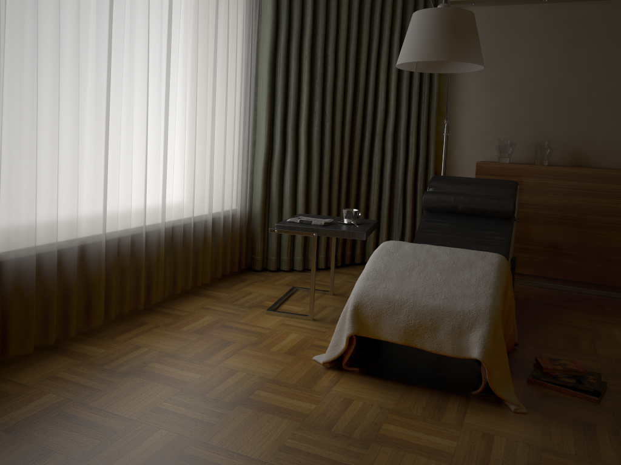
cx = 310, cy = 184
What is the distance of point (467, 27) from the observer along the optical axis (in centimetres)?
261

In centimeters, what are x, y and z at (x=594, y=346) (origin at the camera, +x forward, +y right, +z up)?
(280, 148, -85)

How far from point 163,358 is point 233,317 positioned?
2.06 feet

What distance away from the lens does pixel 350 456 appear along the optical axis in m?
1.71

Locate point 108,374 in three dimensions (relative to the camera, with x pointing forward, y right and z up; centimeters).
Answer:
(220, -83, -78)

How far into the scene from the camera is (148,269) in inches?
117

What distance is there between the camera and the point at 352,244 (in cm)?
431

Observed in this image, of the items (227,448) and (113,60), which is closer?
(227,448)

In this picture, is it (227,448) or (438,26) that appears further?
(438,26)

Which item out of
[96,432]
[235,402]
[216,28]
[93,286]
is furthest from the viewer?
[216,28]

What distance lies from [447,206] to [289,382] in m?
1.70

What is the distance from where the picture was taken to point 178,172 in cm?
316

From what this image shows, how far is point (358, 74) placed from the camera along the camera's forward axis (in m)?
4.17

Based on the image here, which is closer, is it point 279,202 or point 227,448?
point 227,448

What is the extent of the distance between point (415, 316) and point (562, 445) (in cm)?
66

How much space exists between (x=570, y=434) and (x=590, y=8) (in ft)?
11.0

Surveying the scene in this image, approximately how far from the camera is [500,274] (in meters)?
2.33

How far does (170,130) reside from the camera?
10.1 ft

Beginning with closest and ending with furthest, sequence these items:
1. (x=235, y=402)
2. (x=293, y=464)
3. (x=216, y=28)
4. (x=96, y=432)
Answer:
(x=293, y=464) < (x=96, y=432) < (x=235, y=402) < (x=216, y=28)

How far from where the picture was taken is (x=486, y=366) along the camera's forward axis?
2019 mm

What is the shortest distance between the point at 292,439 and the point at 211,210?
1893mm

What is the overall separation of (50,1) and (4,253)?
3.53 feet

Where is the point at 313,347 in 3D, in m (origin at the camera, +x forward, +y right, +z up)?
(2.59, 0.02, -0.79)
